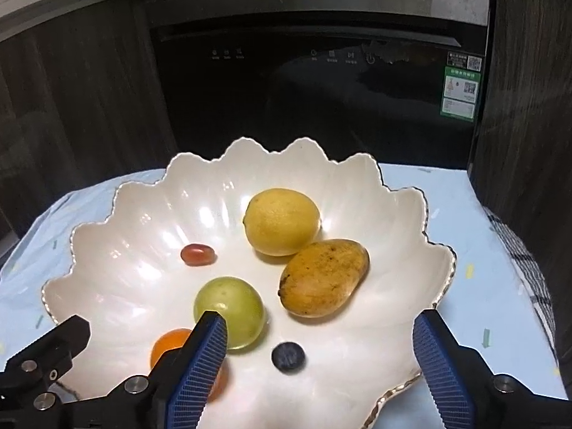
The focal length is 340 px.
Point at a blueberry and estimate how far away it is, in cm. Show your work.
Pixel: (288, 356)
Endpoints: (276, 345), (301, 370)
Span in pixels = √((301 − 276)² + (370 − 345)²) = 35 px
Actual span ≈ 2.2 cm
Depth = focal length × actual span / span in pixels = 340 × 2.2 / 35 = 21.4 cm
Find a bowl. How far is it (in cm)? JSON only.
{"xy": [119, 198], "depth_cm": 26.8}
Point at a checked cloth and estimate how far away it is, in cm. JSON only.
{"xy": [532, 281], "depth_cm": 25.1}
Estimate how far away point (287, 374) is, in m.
0.21
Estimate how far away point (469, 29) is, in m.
0.32
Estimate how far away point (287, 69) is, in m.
0.46
